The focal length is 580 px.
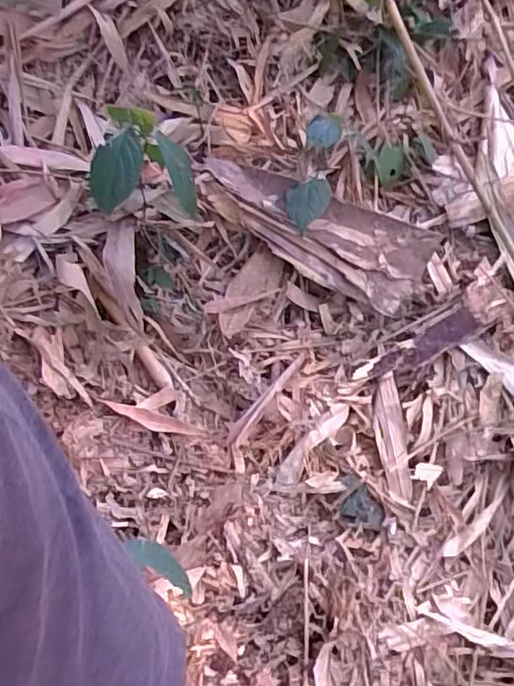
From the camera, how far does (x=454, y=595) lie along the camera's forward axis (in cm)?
71.8

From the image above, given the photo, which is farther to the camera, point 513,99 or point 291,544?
point 513,99

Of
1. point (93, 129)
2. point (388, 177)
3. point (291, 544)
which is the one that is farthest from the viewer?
point (388, 177)

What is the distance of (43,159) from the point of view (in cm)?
80.2

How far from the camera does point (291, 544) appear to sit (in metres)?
0.754

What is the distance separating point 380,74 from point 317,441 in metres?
0.704

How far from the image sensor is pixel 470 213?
98.1 cm

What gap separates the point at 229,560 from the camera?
28.20 inches

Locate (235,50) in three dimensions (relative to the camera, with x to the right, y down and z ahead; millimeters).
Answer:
(-37, -509, 1007)

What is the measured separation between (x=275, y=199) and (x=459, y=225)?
35.0 cm

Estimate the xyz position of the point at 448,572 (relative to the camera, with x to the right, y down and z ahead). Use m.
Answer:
(0.240, 0.289, 0.733)

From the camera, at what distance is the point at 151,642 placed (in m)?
0.256

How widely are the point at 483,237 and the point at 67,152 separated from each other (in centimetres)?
71.1

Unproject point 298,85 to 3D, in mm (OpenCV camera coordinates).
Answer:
(74, -466, 1053)

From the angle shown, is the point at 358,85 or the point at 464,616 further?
the point at 358,85

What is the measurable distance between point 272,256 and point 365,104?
447mm

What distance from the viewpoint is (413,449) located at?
0.780m

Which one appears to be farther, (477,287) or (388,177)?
(388,177)

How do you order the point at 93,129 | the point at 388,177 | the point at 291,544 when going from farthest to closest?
the point at 388,177 > the point at 93,129 > the point at 291,544

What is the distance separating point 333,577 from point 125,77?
0.803 metres

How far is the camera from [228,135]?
0.957m

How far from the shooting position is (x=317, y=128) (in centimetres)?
82.2

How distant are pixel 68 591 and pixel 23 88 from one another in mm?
840
